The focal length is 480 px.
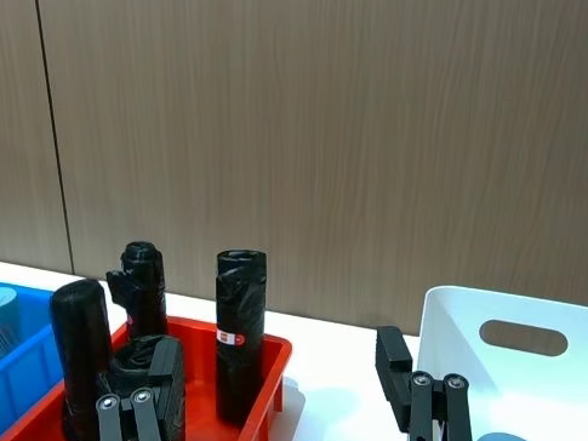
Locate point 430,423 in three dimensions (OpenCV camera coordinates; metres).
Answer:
(0.036, 0.053, 0.128)

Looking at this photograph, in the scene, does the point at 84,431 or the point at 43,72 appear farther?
the point at 43,72

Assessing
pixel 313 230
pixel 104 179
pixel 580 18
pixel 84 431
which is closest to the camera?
pixel 84 431

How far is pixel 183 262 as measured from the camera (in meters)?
0.674

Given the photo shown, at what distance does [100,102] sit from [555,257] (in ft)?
1.935

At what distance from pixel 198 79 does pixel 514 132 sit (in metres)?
0.364

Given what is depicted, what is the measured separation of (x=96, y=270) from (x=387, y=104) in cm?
49.5

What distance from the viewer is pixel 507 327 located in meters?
0.582

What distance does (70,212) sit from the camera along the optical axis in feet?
2.286

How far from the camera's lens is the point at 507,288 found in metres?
0.569

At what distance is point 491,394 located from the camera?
1.679 feet

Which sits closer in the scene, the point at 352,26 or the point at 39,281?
the point at 352,26

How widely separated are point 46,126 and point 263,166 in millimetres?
328

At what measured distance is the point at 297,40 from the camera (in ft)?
1.734

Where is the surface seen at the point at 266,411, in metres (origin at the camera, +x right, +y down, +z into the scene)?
(-0.023, 0.154, 0.391)

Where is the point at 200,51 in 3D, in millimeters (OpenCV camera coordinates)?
(-113, -205, 562)

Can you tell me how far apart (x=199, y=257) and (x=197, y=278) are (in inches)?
1.31

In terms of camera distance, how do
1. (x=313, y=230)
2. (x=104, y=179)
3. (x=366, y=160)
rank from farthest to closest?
(x=104, y=179), (x=313, y=230), (x=366, y=160)

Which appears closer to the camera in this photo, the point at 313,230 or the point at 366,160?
the point at 366,160

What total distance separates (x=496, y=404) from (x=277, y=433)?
8.95 inches

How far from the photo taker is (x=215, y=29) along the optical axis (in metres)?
0.548

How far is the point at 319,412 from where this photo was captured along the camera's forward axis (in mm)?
488

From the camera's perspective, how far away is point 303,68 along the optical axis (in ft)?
1.765
